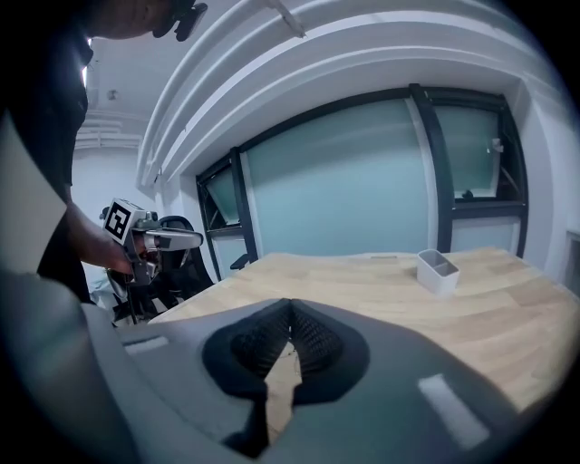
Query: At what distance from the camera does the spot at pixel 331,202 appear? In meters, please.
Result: Around 1.075 meters
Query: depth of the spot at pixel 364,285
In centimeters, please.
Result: Around 42.2 centimeters
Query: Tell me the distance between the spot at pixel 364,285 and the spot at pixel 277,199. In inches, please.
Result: Around 42.5 inches
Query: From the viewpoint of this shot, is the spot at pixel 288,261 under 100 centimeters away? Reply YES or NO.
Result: YES
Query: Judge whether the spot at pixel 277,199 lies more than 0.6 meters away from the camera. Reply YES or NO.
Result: YES
